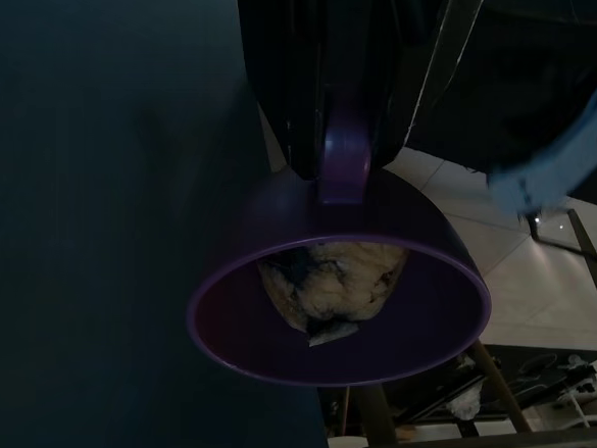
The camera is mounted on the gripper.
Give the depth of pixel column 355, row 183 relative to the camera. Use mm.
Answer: ~82 millimeters.
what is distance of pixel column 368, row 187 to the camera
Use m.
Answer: ~0.095 meters.
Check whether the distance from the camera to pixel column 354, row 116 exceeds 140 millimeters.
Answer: No.
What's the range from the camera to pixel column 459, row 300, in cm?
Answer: ~12.8 centimeters.
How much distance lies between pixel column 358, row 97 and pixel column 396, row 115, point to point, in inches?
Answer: ~0.3 inches.
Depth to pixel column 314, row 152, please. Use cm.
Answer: ~7.7 centimeters.
